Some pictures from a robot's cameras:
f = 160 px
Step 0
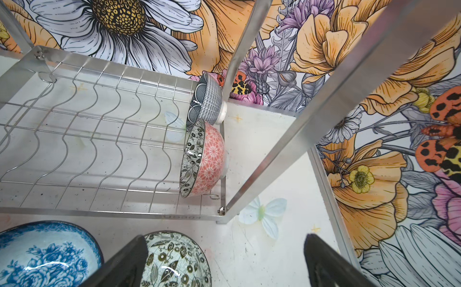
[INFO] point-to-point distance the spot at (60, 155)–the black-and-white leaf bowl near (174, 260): 263 mm
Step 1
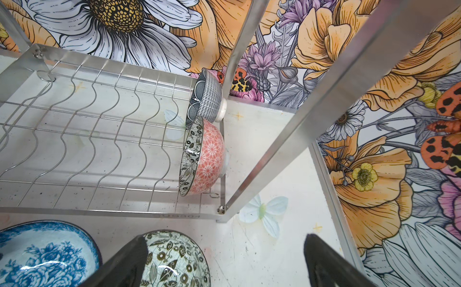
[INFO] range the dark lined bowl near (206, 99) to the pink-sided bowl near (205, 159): 114 mm
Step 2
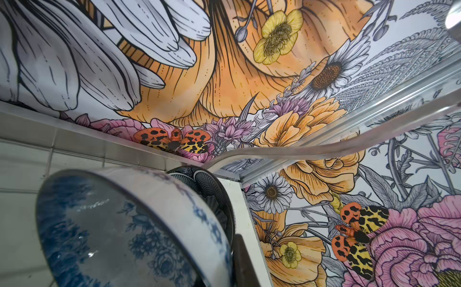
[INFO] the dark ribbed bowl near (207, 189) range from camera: 184 mm
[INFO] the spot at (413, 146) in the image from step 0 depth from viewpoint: 311 mm
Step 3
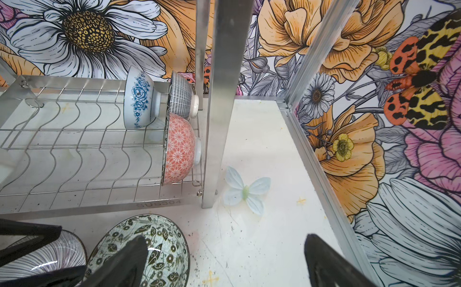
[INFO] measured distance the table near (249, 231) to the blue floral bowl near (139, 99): 301 mm
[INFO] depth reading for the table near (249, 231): 301 mm
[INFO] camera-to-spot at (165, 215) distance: 294 mm
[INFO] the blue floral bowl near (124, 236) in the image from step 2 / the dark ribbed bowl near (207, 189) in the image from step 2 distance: 86 mm
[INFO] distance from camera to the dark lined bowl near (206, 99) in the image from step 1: 268 mm
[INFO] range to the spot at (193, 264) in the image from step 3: 260 mm
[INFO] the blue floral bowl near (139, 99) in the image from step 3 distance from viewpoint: 287 mm
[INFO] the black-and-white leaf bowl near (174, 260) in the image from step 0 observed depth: 223 mm
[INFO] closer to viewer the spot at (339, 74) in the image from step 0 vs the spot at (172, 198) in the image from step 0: the spot at (339, 74) in the image from step 0
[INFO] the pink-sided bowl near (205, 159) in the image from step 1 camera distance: 200 mm
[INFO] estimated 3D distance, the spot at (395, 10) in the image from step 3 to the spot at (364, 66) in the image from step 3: 88 mm
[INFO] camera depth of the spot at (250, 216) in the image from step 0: 317 mm
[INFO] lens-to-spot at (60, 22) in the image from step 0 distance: 345 mm
